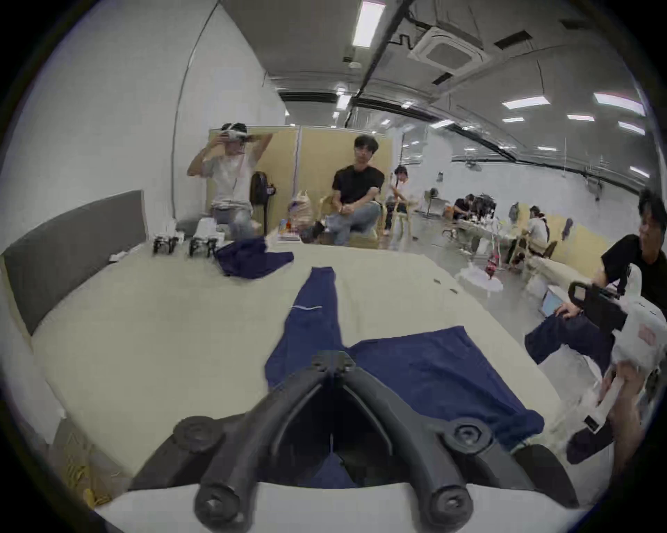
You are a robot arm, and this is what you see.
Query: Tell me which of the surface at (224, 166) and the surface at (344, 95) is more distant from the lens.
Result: The surface at (344, 95) sits farther back.
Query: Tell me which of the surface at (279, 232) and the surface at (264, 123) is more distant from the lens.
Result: The surface at (264, 123) sits farther back.
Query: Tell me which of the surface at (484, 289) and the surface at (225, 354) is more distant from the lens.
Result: The surface at (484, 289) sits farther back.
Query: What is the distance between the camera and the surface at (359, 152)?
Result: Roughly 1.47 meters.
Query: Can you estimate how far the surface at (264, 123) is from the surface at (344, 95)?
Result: Around 2.91 meters, point to point.
